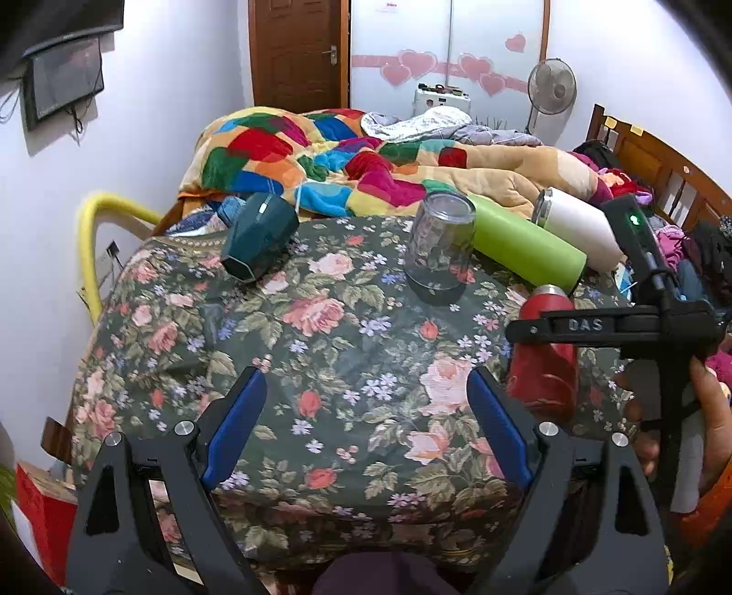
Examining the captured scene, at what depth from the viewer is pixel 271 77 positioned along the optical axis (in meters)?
1.952

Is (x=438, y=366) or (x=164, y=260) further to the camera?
(x=164, y=260)

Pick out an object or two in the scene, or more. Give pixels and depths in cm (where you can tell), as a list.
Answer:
- clear glass (439, 246)
- floral tabletop (320, 347): 24.6 cm

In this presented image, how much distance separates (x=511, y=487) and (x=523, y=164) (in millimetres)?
748

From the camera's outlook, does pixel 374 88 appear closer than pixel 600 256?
No

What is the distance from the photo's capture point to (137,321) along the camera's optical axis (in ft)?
0.983

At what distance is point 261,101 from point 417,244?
2825 mm

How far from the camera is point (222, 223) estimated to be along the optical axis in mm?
560

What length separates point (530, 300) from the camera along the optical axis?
0.733ft

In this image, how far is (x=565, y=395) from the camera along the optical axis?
15.5 centimetres

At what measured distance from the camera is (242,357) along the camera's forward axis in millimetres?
237

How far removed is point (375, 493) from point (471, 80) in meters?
2.344

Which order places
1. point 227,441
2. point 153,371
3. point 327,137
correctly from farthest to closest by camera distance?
1. point 327,137
2. point 153,371
3. point 227,441

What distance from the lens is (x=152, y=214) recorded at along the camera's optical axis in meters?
1.046

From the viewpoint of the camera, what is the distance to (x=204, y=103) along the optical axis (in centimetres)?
143.7

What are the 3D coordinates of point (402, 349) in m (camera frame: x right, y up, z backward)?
(0.031, -0.048, -0.243)

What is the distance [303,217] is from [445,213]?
40.3 centimetres

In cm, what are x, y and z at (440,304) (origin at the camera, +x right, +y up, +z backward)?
(7.3, -1.0, -27.6)
